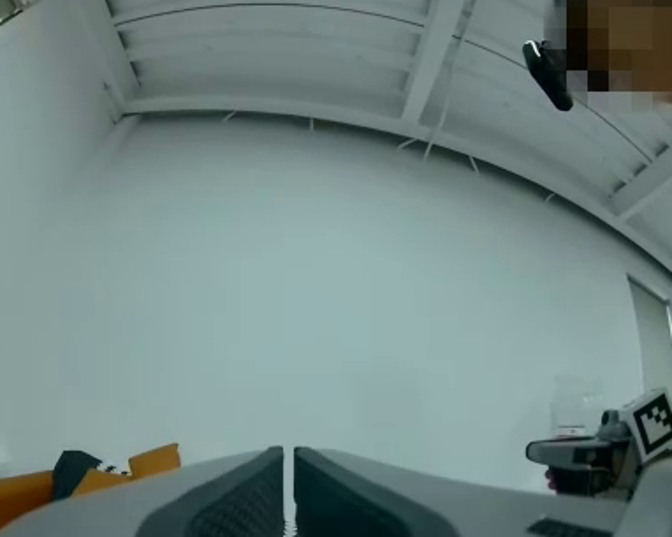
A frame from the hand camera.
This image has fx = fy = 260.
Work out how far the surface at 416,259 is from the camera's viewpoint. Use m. About 1.344 m from the camera.
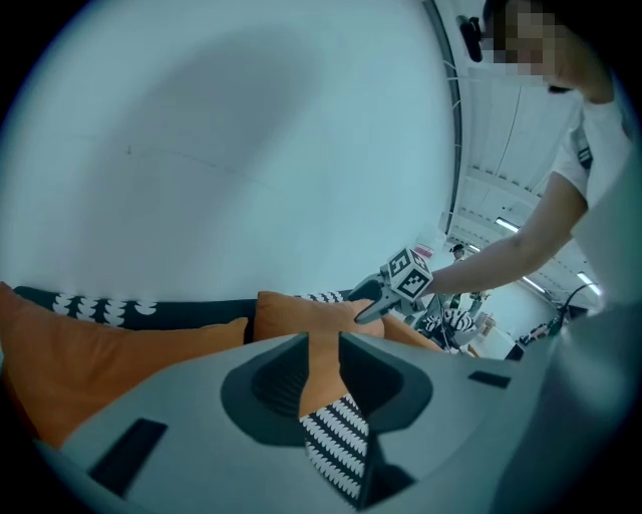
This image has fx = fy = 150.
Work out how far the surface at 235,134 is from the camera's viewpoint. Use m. About 0.216 m from the camera.
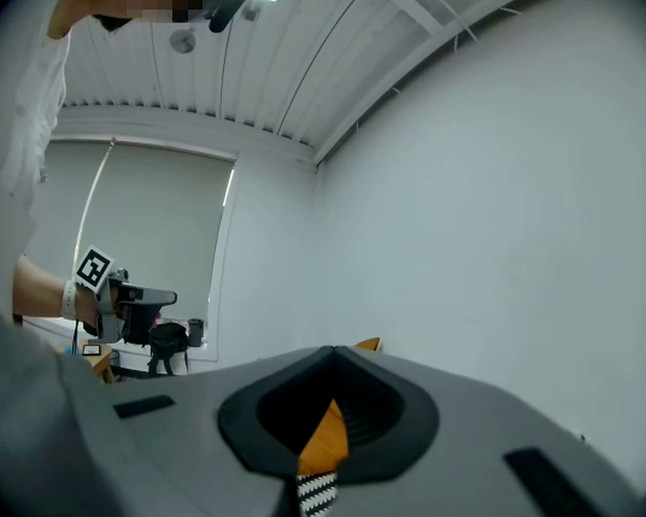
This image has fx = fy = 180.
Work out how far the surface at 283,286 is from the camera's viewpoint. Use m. About 1.960 m from the camera.
